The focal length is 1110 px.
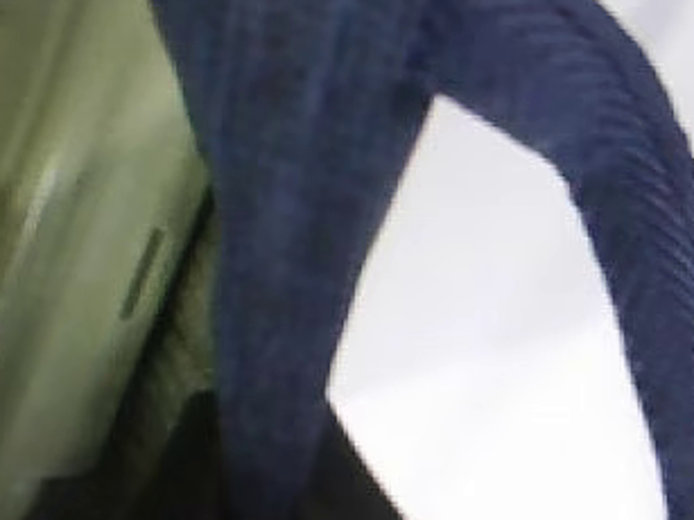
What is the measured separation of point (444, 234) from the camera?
0.30 metres

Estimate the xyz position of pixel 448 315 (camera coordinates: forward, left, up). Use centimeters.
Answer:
(30.3, -2.7, -1.5)

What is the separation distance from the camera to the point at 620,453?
31.9 cm

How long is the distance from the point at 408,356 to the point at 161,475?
0.686ft

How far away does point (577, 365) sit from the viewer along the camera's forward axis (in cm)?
31.2

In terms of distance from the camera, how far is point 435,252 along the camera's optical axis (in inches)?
11.77

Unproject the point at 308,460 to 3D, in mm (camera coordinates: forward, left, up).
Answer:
(100, 3, -18)

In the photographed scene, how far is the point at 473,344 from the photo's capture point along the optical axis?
306mm

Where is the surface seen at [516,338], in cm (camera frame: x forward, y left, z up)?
(30.8, -4.6, -2.1)

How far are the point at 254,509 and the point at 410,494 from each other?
0.22 metres

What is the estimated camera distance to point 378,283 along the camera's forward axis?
29.8 cm

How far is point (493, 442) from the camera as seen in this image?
31.2 cm

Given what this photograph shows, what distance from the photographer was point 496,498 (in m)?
0.32

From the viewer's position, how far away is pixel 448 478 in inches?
12.27
